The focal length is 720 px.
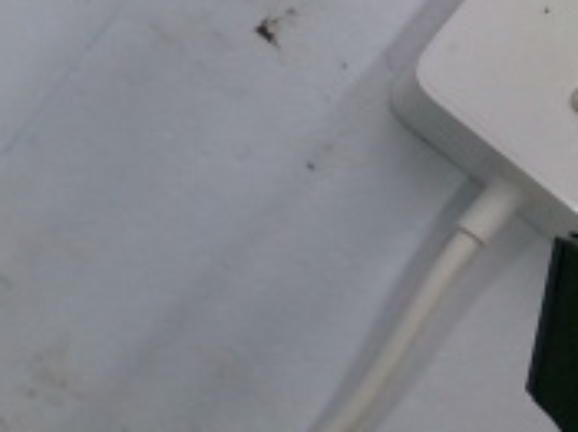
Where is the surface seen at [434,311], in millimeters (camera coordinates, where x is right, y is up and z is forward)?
(40, -27, 208)

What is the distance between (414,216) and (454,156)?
0.020 meters

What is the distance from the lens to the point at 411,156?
221 mm

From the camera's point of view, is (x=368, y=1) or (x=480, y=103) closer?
(x=480, y=103)

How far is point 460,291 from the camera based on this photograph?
21.8 centimetres

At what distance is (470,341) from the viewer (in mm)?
217

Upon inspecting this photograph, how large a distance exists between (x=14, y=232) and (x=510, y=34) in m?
0.149

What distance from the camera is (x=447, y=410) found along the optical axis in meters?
0.215

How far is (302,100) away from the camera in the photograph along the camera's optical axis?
0.220 m

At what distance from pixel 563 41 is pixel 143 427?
15.6 cm

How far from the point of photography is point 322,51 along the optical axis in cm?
22.2

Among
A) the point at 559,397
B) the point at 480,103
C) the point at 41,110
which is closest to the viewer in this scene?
the point at 559,397

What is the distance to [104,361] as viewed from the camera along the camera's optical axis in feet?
0.687

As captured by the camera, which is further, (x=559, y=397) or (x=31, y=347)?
(x=31, y=347)

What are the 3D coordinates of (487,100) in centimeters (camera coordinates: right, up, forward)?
(4.9, 2.9, 19.4)

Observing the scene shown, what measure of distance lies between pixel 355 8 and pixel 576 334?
5.67 inches

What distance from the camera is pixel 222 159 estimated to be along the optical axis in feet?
0.713

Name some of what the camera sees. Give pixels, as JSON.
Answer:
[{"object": "white cable", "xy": [345, 420]}]
